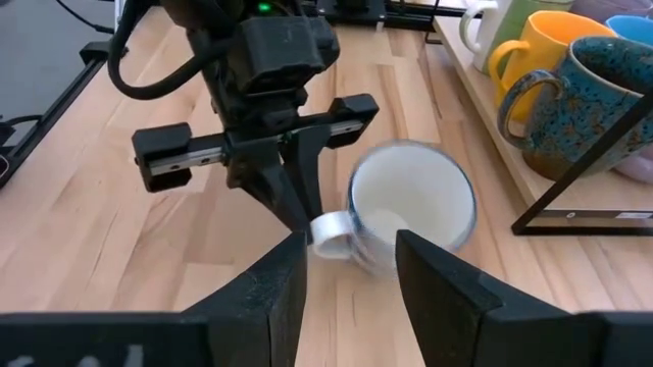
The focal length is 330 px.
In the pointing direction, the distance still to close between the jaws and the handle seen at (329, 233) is 95 millimeters.
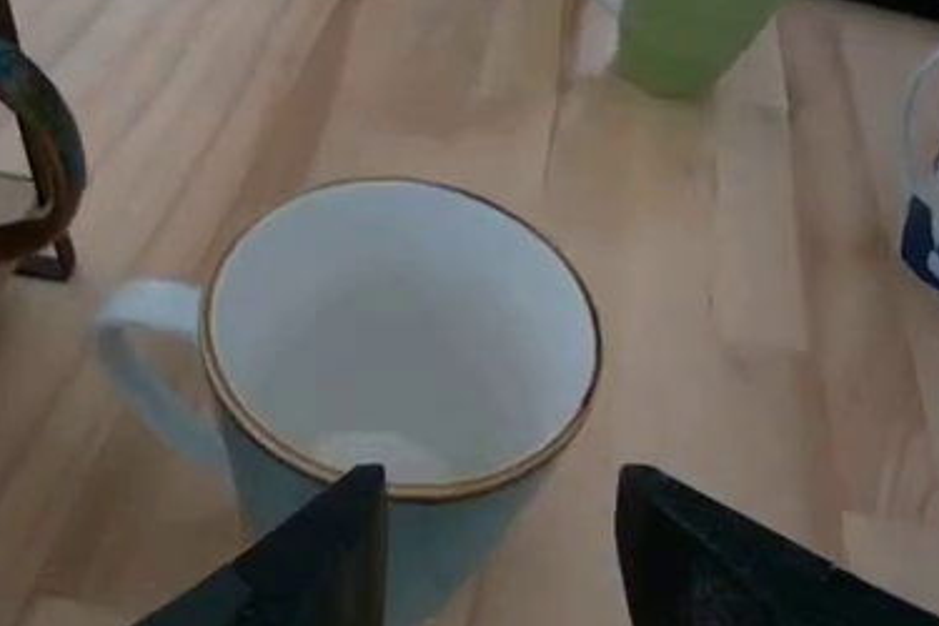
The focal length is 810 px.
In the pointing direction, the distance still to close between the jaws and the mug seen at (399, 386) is 136 millimeters.
